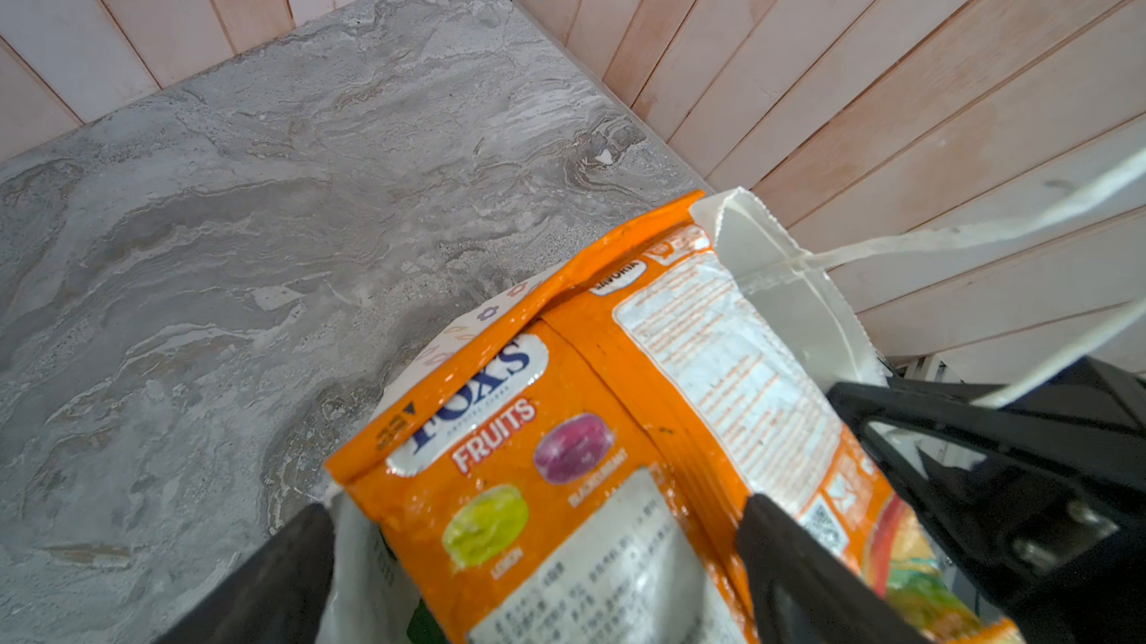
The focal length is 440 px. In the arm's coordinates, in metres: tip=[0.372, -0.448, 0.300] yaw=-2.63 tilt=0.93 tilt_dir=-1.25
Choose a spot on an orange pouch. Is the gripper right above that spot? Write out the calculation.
Orange pouch: at (558, 473)
Where the gripper would land: (538, 517)
Offset right in the picture ≈ 0.004 m
Offset up in the picture ≈ 0.008 m
Picture right, in the arm's axes = (cos(yaw), sin(yaw)) = (cos(-2.63), sin(-2.63)) = (-0.872, -0.490)
Picture up, in the arm's axes = (-sin(yaw), cos(yaw)) = (0.490, -0.872)
Move = offset right × picture right + offset up × picture up = 0.004 × (-0.872, -0.490) + 0.008 × (0.490, -0.872) = (0.000, -0.009) m
New position = tip + move = (0.372, -0.448) + (0.000, -0.009) = (0.372, -0.457) m
Length of the move = √(0.000² + (-0.009)²) = 0.009 m
Lined up (within 0.02 m)? 0.009 < 0.02, so yes
